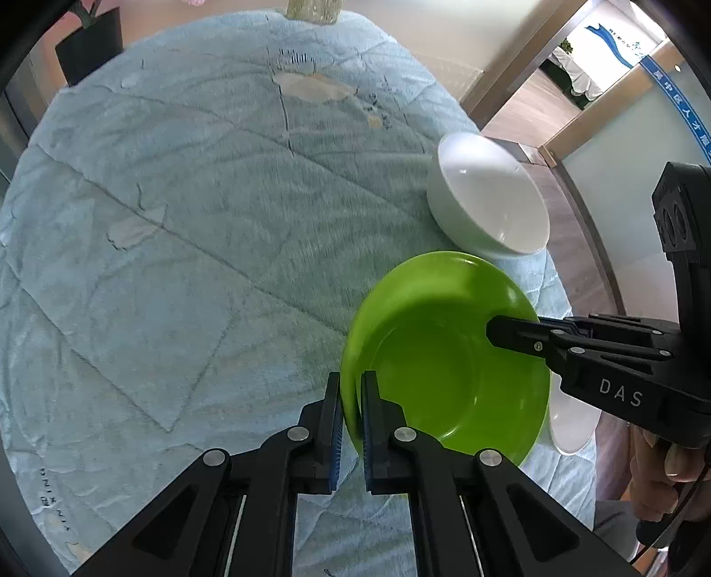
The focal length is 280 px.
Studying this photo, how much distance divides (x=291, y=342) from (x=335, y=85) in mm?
220

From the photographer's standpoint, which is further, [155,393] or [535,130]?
[535,130]

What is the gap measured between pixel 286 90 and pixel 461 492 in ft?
0.88

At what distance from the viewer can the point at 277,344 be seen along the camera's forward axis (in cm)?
12.9

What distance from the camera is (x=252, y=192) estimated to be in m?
0.15

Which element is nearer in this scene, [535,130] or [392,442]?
[392,442]

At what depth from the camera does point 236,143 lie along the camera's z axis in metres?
0.15

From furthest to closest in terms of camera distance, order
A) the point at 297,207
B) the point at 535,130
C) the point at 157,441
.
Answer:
1. the point at 535,130
2. the point at 297,207
3. the point at 157,441

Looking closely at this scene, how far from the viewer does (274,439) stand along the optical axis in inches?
2.74

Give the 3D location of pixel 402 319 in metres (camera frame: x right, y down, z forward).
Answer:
(0.026, 0.017, 0.151)

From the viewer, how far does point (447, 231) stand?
172mm

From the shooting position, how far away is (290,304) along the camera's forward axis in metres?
0.14

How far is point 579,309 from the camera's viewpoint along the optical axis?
0.99 m

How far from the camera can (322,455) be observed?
69mm

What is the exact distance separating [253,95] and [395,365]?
227 mm

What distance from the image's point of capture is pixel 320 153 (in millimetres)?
168

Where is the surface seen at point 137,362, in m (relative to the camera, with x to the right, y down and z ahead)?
(-0.112, 0.036, 0.105)

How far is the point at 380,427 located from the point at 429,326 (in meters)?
0.09

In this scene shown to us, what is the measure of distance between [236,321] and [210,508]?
95 mm

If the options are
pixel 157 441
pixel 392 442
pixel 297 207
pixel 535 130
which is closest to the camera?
pixel 392 442

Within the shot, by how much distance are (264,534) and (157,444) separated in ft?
0.35

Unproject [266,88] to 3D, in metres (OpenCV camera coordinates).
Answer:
(-0.073, -0.169, 0.177)

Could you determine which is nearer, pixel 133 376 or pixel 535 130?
pixel 133 376
